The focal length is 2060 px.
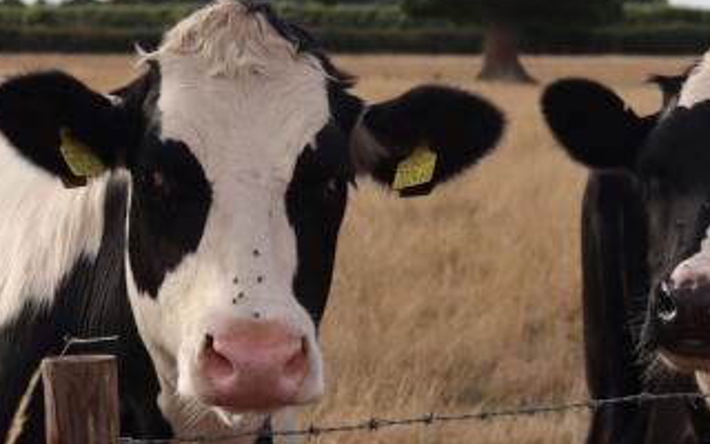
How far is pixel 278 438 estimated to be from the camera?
15.0 ft

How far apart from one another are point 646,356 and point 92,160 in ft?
5.37

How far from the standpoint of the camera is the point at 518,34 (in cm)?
5345

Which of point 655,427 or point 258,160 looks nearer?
point 258,160

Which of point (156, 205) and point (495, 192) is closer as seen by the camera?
point (156, 205)

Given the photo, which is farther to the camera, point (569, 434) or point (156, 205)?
point (569, 434)

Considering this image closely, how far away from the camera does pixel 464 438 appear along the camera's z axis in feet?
27.6

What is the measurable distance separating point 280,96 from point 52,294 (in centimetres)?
69

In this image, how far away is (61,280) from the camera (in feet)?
14.8

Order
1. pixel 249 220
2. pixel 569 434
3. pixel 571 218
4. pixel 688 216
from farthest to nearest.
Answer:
pixel 571 218 → pixel 569 434 → pixel 688 216 → pixel 249 220

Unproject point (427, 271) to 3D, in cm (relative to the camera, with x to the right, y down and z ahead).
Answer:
(47, 32, 1331)

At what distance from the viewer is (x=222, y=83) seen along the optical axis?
4.27 metres

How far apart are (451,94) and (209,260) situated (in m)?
0.88

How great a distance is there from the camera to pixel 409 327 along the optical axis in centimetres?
1105

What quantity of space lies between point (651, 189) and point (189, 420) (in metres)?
1.45

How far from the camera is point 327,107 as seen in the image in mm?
4324

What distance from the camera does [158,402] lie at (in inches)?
167

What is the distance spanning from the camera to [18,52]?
195 feet

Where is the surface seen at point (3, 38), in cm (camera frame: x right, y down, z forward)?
(-1026, -535, 6089)

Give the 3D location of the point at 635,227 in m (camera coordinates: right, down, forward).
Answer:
(0.87, 0.02, 6.33)

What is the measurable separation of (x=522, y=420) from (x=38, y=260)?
4.66 meters

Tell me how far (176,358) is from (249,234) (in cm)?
31

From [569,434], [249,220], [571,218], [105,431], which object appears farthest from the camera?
[571,218]
